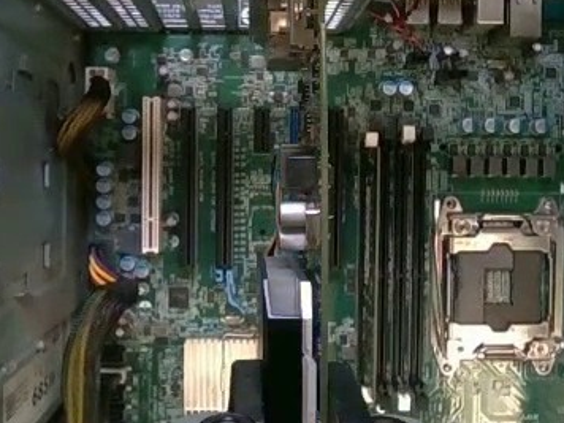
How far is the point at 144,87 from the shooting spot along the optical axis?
0.346 metres

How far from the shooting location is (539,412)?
37.1 cm

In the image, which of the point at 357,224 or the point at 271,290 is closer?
the point at 271,290

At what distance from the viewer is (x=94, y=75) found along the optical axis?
32.4 centimetres

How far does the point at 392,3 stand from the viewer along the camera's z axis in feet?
1.087

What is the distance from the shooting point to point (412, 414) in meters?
0.366

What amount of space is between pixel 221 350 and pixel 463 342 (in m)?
0.138

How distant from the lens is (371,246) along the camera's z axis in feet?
1.175

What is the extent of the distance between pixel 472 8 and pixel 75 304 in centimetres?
26.9

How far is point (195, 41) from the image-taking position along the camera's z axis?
0.346 m

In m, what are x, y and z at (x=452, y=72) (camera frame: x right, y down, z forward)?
(0.095, -0.078, 0.354)

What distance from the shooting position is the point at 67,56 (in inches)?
12.64

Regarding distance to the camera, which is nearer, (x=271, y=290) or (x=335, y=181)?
(x=271, y=290)

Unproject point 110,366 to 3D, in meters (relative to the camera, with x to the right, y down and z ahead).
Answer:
(-0.098, 0.088, 0.353)

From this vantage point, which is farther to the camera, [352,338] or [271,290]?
[352,338]

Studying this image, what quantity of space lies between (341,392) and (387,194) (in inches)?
9.07

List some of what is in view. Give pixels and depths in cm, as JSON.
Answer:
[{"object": "gpu", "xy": [287, 325], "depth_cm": 13.7}, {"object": "empty processor socket", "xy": [499, 284], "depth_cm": 36.4}]

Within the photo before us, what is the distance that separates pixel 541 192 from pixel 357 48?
133 mm
